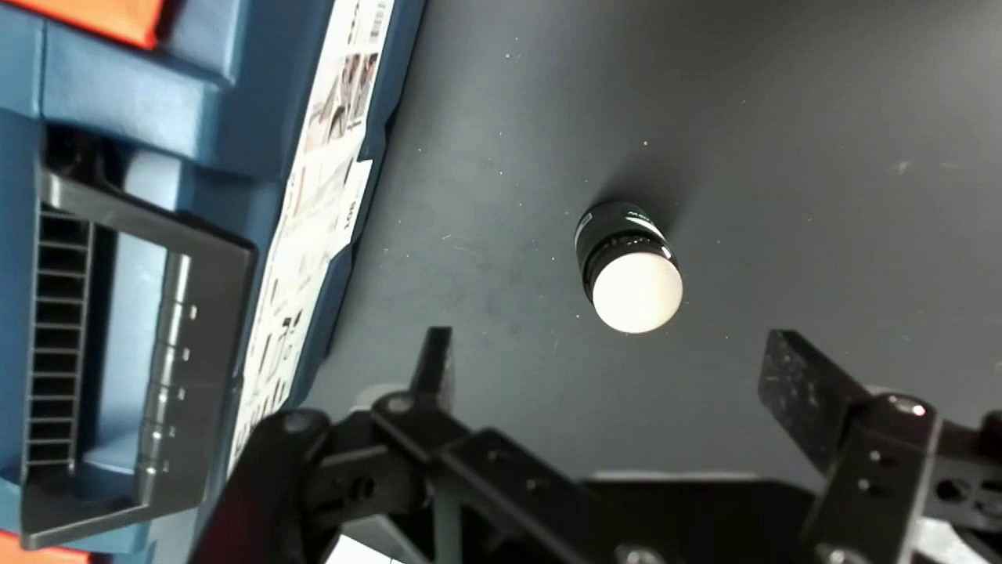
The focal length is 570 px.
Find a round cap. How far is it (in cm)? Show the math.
Location: (638, 284)
Opposite edges: (592, 292), (682, 292)
Span in the image = 682 − 592 = 90 px
Physical span ≈ 5.5 cm
Distance = focal length × physical span ÷ span in the image = 570 × 5.5 ÷ 90 = 34.8 cm
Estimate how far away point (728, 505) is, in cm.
9.0
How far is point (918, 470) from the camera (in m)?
0.089
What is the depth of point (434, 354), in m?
0.136
